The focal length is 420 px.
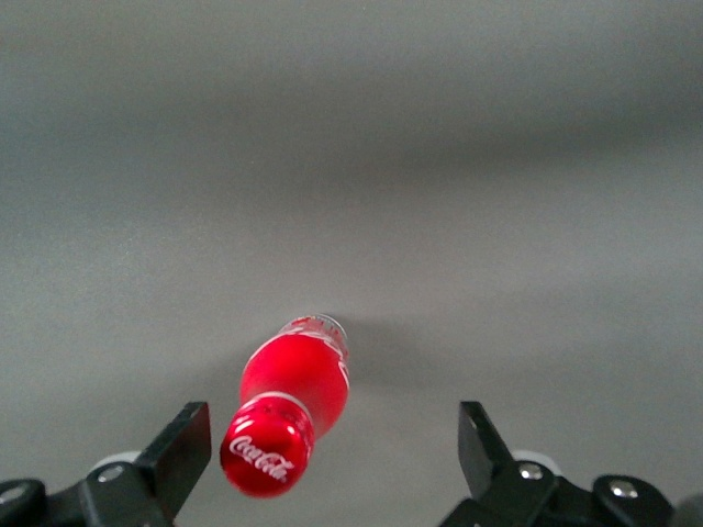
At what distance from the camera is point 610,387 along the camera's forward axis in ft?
1.011

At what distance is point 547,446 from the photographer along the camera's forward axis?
30.5 cm

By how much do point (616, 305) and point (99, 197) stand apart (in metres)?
0.383

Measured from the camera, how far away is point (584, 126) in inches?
12.33

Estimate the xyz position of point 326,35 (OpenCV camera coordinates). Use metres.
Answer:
(-0.022, -0.167, 0.307)

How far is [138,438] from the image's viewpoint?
0.293 meters

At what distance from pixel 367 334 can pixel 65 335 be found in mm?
212

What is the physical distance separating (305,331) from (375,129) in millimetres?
163

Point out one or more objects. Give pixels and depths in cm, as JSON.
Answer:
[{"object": "bottle", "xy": [288, 401], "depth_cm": 14.3}]

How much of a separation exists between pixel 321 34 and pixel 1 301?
0.968 feet

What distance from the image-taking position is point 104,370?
0.965ft

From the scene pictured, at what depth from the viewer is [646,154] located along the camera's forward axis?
314 millimetres

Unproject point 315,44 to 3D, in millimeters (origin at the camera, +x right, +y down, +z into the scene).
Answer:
(-30, -161, 307)

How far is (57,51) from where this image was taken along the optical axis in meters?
0.299

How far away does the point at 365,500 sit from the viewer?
0.977ft
